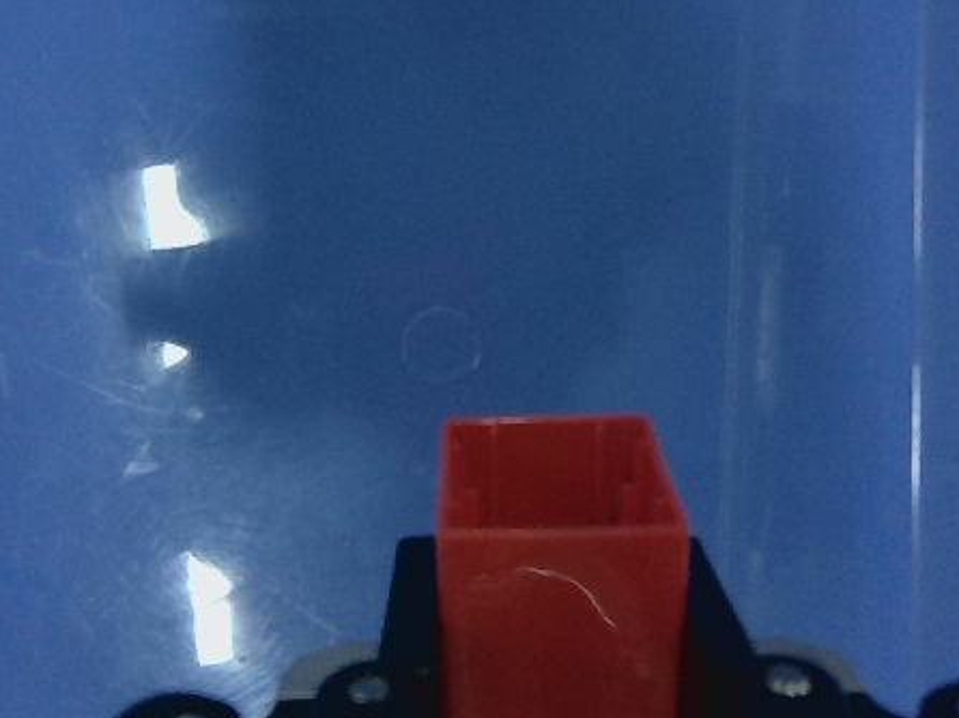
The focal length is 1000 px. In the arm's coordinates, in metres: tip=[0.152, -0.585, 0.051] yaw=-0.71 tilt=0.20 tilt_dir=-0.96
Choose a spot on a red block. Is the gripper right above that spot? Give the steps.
Red block: at (562, 536)
Spot straight below the gripper: (484, 476)
Offset right in the image ≈ -0.008 m (measured parallel to the ground, though from here the point appears right of the landing spot)
Offset up in the image ≈ 0.030 m (measured parallel to the ground, though from here the point appears below the landing spot)
Image right, in the arm's axes = (cos(yaw), sin(yaw)) = (cos(-0.71), sin(-0.71)) = (0.758, -0.652)
Image up, in the arm's axes = (-sin(yaw), cos(yaw)) = (0.652, 0.758)
Move = offset right * image right + offset up * image up = -0.008 * (0.758, -0.652) + 0.030 * (0.652, 0.758) = (0.013, 0.028) m
Goal = tip + move = (0.152, -0.585) + (0.013, 0.028) = (0.165, -0.557) m
Distance to move = sqrt(0.013^2 + 0.028^2) = 0.031 m
Lined up (within 0.02 m)? 0.031 >= 0.02, so no
